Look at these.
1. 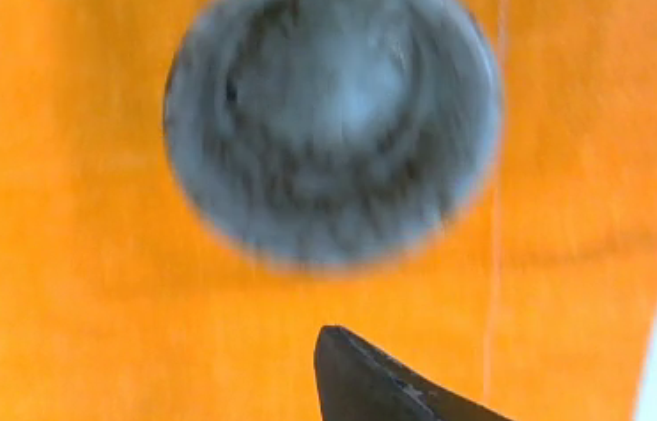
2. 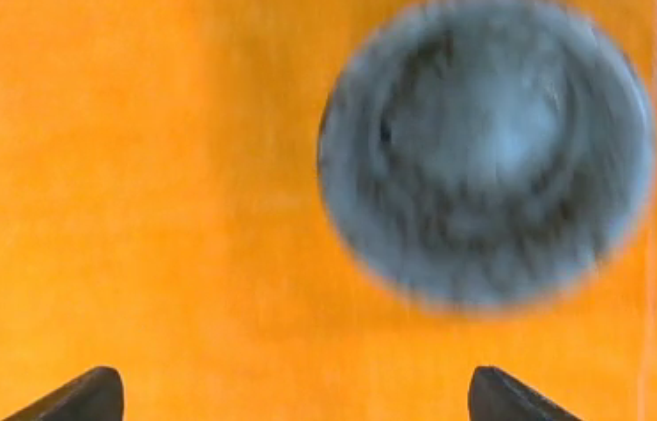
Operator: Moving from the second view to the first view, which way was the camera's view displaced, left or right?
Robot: right
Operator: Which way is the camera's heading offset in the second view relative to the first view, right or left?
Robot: left
